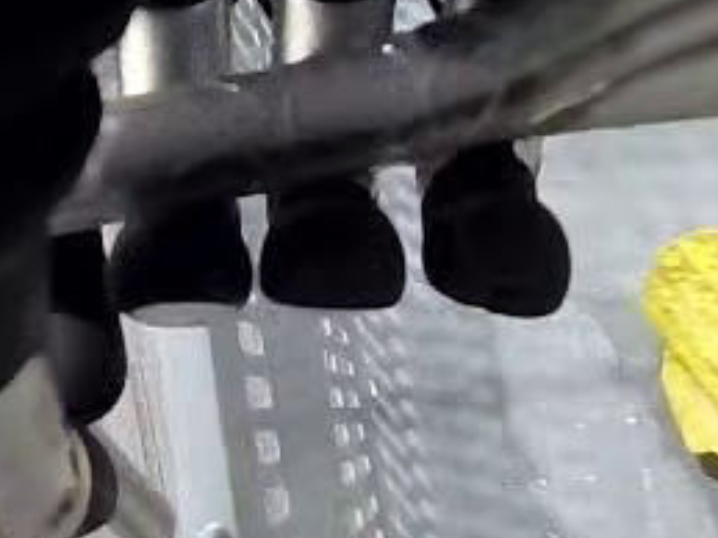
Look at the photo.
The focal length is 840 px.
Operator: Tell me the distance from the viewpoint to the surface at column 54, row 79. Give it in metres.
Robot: roughly 0.059 metres
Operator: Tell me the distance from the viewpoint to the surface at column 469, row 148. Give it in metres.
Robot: roughly 0.114 metres
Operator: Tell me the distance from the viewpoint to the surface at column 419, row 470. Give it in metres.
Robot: roughly 0.366 metres
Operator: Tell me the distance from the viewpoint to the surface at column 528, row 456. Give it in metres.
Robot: roughly 0.367 metres
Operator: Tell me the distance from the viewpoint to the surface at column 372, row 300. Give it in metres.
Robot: roughly 0.121 metres
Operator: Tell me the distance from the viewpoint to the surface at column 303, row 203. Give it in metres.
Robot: roughly 0.117 metres
